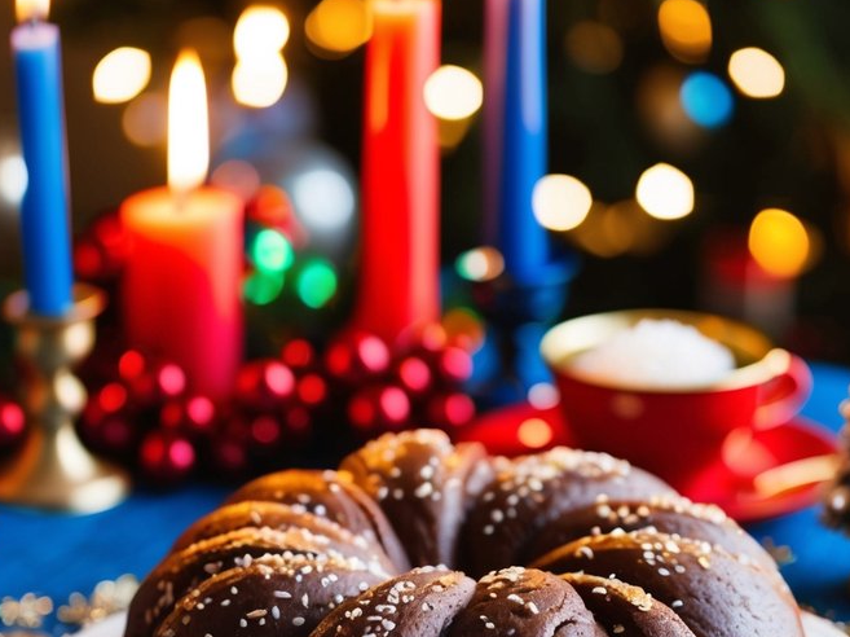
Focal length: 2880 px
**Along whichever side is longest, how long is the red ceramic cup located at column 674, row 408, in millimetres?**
109 millimetres

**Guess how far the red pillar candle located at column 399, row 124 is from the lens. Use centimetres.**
140.9 centimetres

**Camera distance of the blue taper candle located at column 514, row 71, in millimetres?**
1381 millimetres

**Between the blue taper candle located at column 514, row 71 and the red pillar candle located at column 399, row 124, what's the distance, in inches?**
2.6 inches

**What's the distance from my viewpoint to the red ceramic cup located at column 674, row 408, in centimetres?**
126.2 centimetres

